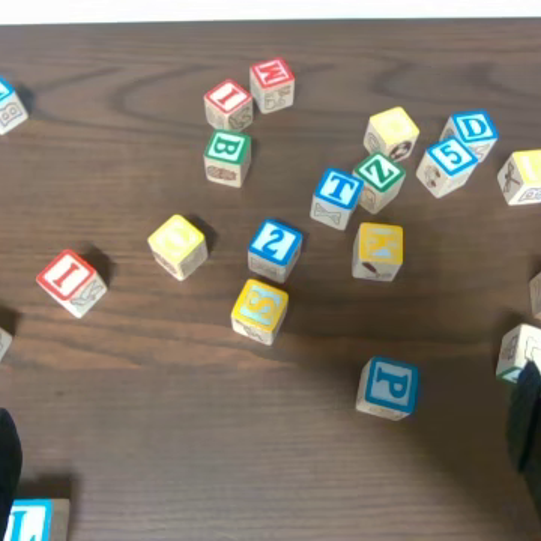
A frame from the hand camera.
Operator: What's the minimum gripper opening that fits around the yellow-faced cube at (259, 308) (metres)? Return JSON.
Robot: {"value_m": 0.032}
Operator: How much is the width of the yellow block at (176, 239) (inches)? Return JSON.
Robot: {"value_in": 1.2}
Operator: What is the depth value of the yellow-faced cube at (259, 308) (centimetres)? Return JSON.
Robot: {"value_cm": 32.0}
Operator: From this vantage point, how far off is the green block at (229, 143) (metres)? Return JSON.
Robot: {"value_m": 0.380}
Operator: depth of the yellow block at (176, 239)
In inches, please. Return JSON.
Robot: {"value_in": 13.5}
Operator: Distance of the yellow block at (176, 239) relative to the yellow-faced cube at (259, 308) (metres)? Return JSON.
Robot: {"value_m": 0.078}
